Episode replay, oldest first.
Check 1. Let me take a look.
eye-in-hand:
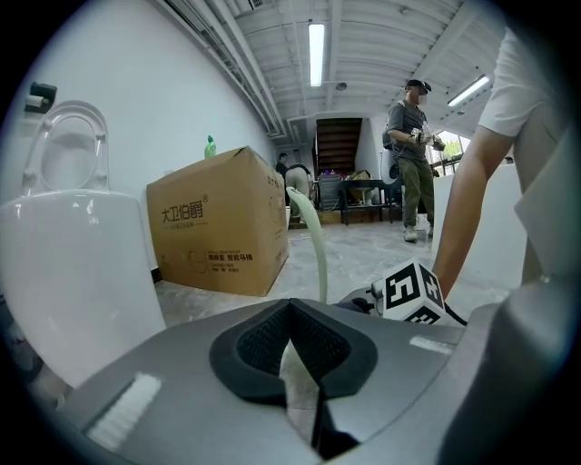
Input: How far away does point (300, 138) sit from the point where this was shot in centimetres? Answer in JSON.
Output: {"result_cm": 369}
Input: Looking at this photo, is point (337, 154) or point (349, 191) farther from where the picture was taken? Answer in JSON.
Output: {"result": "point (337, 154)"}
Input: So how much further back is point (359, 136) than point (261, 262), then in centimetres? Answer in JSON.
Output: {"result_cm": 264}
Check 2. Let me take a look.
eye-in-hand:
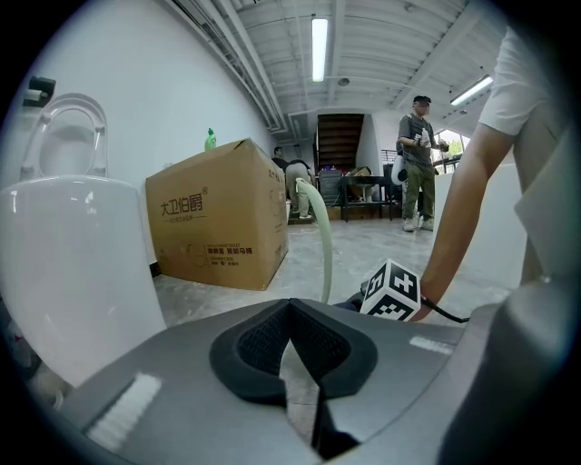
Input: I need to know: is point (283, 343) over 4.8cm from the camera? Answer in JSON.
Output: {"result": true}
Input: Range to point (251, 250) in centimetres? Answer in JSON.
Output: {"result_cm": 55}
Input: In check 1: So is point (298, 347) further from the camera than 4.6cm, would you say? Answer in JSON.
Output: {"result": true}
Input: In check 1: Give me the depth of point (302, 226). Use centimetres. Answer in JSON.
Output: {"result_cm": 258}
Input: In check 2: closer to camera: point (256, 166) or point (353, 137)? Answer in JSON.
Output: {"result": "point (256, 166)"}
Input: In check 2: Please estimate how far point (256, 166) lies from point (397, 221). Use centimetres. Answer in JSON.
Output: {"result_cm": 265}
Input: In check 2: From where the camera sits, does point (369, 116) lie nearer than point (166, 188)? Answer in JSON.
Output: {"result": false}
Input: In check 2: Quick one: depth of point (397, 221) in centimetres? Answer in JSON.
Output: {"result_cm": 214}
